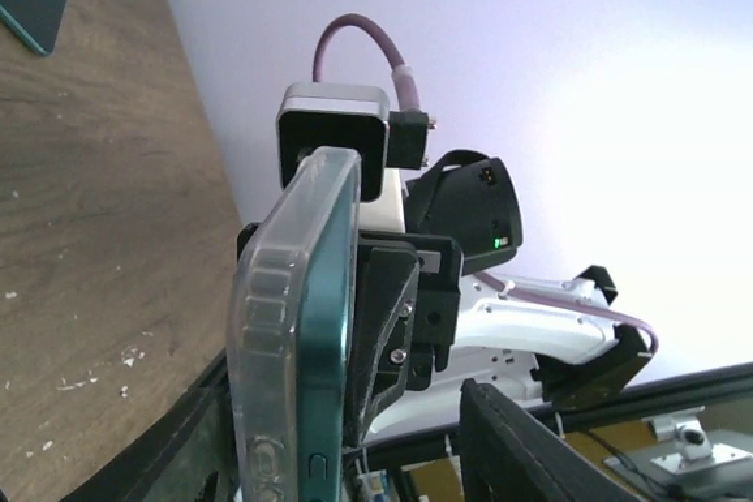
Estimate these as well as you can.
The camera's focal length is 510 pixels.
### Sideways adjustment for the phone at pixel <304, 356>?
6 millimeters left.

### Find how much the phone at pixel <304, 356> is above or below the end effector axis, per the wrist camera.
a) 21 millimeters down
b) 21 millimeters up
b) 21 millimeters up

